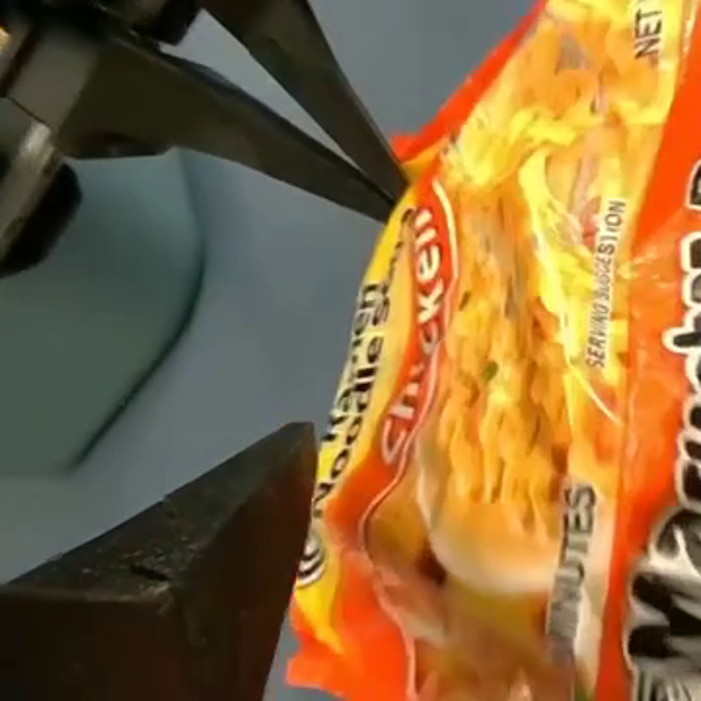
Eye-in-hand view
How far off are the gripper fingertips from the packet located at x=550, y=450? About 1.1 inches from the packet located at x=550, y=450.
